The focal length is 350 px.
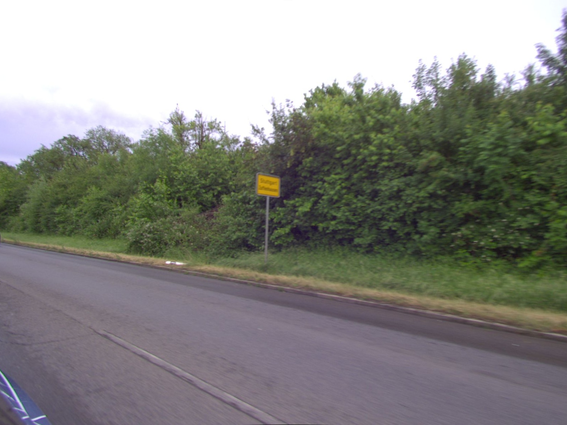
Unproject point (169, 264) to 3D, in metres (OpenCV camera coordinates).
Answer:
(-3.90, 1.74, 12.22)

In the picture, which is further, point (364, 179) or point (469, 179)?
point (364, 179)

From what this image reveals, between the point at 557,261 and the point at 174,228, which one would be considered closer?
the point at 557,261

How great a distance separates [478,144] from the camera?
30.8 ft

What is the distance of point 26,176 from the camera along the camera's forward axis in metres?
53.0

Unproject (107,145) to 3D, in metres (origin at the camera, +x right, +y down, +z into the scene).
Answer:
(-24.17, -8.92, 49.18)

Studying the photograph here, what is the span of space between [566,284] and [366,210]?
5845mm

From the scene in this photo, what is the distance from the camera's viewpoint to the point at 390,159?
35.6 feet

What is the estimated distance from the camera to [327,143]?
12769mm

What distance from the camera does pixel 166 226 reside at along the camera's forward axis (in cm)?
1653

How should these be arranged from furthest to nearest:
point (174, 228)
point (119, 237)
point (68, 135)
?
point (68, 135) → point (119, 237) → point (174, 228)

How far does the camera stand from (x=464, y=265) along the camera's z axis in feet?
30.9

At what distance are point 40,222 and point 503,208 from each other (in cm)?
4115

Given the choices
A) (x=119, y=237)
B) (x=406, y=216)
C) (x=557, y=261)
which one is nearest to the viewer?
(x=557, y=261)

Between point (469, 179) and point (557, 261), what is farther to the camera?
point (469, 179)

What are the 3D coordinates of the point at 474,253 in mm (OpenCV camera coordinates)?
(5226, 1077, 9578)

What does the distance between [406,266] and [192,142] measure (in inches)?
916

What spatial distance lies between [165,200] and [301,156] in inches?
373

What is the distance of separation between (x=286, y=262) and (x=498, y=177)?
6327mm

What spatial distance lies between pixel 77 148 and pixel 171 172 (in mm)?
36975

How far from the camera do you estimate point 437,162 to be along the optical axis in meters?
10.2

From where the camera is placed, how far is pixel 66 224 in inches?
1217

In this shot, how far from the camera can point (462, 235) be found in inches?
380
